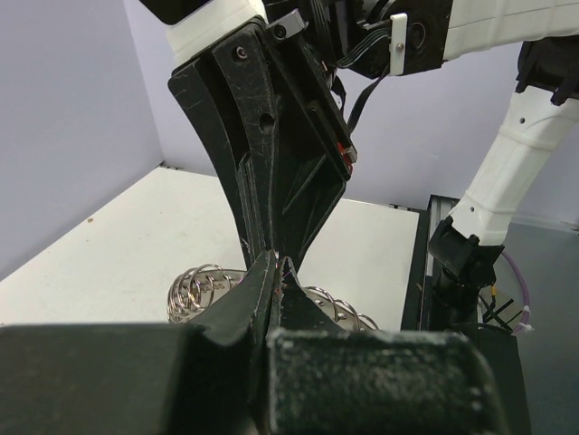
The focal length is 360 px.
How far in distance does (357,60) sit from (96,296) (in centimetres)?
58.4

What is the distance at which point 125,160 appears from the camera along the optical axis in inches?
35.55

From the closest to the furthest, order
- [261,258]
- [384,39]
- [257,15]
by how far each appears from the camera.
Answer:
[261,258] < [257,15] < [384,39]

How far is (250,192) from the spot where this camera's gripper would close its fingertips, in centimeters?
4.1

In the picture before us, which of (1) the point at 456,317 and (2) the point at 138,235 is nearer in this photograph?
(1) the point at 456,317

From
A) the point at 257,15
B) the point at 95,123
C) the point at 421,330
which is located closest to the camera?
the point at 257,15

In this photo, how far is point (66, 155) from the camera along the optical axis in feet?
2.441

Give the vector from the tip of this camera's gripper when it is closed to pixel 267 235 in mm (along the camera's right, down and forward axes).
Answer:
(-5, -11, 22)

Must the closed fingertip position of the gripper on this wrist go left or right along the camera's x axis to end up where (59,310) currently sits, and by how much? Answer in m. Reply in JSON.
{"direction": "left", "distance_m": 0.379}

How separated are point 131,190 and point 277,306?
0.905 meters

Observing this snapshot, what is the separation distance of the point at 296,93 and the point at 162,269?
0.565 metres

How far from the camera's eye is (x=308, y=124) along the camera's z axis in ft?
0.598

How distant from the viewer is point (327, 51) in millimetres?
227

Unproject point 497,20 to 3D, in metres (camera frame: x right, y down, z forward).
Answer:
(0.167, -0.160, 0.280)

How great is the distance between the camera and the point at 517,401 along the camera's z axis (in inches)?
17.59

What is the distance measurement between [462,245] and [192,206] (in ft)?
1.918

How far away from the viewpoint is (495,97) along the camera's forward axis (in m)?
0.657

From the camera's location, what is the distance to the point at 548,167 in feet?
2.228

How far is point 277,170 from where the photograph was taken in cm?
17.1

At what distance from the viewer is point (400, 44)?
0.249m

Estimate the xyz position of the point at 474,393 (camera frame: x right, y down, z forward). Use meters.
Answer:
(0.016, 0.015, 0.030)

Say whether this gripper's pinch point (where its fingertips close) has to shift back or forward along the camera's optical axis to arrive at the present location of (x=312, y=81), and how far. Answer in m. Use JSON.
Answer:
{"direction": "forward", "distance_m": 0.034}

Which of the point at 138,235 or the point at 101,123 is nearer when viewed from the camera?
the point at 138,235

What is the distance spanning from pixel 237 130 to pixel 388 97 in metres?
0.626

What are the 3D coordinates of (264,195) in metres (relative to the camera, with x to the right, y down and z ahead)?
(-0.011, -0.012, 0.168)

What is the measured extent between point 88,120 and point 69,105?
54 millimetres

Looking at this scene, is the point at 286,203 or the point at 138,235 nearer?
the point at 286,203
